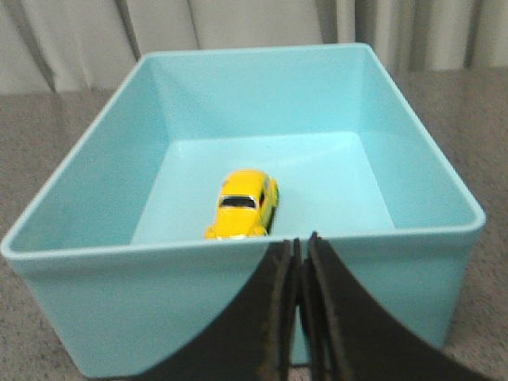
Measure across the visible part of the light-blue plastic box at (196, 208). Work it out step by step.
Actual size ≈ 23.8 cm
Endpoints: (14, 226), (464, 184)
Apparent size = sqrt((464 - 14)^2 + (226 - 184)^2) = 452 px
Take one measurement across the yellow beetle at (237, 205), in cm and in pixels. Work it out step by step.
Actual size ≈ 4.7 cm
Endpoints: (218, 199), (271, 218)
Apparent size = sqrt((271 - 218)^2 + (218 - 199)^2) = 56 px
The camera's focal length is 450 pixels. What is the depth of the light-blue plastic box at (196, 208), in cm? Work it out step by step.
Distance = focal length * actual size / apparent size = 450 * 23.8 / 452 = 23.7 cm
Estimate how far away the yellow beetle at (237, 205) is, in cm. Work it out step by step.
Distance = focal length * actual size / apparent size = 450 * 4.7 / 56 = 37.8 cm
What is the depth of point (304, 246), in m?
0.22
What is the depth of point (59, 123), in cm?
58.8
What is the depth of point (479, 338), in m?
0.29
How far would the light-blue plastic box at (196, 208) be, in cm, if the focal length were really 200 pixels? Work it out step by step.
Distance = focal length * actual size / apparent size = 200 * 23.8 / 452 = 10.5 cm
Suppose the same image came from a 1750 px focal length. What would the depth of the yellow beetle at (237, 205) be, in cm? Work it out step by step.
Distance = focal length * actual size / apparent size = 1750 * 4.7 / 56 = 146.9 cm
